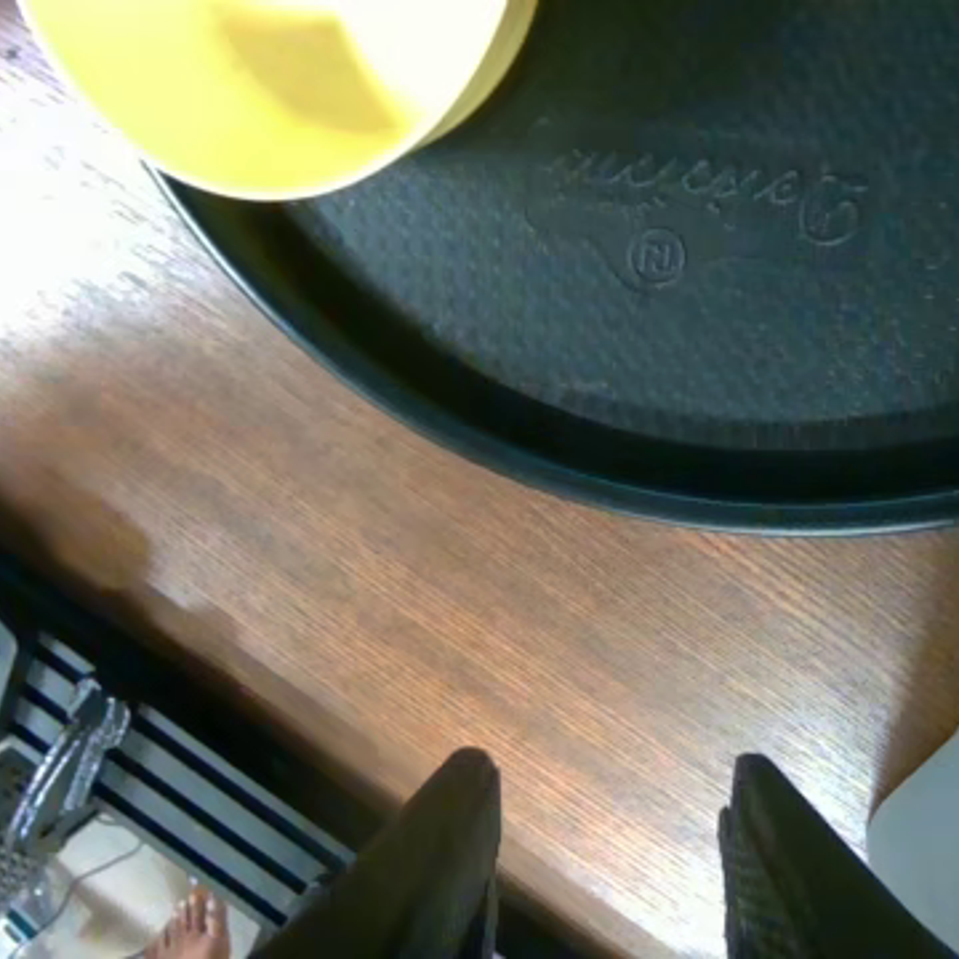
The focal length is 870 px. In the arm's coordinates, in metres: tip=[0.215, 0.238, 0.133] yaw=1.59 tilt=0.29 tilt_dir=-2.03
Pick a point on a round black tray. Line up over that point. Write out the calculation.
Round black tray: pixel (869, 265)
Where the gripper would land: (743, 471)
Error right in the picture ≈ 0.026 m
Error up in the picture ≈ 0.051 m
Picture right, in the arm's axes = (cos(yaw), sin(yaw)) = (cos(1.59), sin(1.59)) = (-0.019, 1.000)
Picture up, in the arm's axes = (-sin(yaw), cos(yaw)) = (-1.000, -0.019)
Move = error right × picture right + error up × picture up = 0.026 × (-0.019, 1.000) + 0.051 × (-1.000, -0.019) = (-0.051, 0.025) m
Goal = tip + move = (0.215, 0.238) + (-0.051, 0.025) = (0.164, 0.263) m
Distance to move = √((-0.051)² + 0.025²) = 0.057 m
Lined up already (within 0.02 m)? 0.057 ≥ 0.02, so no
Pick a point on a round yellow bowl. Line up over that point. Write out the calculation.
Round yellow bowl: pixel (273, 94)
Where the gripper would land: (743, 471)
Error right in the picture ≈ -0.120 m
Error up in the picture ≈ 0.090 m
Picture right, in the arm's axes = (cos(yaw), sin(yaw)) = (cos(1.59), sin(1.59)) = (-0.019, 1.000)
Picture up, in the arm's axes = (-sin(yaw), cos(yaw)) = (-1.000, -0.019)
Move = error right × picture right + error up × picture up = -0.120 × (-0.019, 1.000) + 0.090 × (-1.000, -0.019) = (-0.088, -0.122) m
Goal = tip + move = (0.215, 0.238) + (-0.088, -0.122) = (0.127, 0.116) m
Distance to move = √((-0.088)² + (-0.122)²) = 0.150 m
Lined up already (within 0.02 m)? 0.150 ≥ 0.02, so no
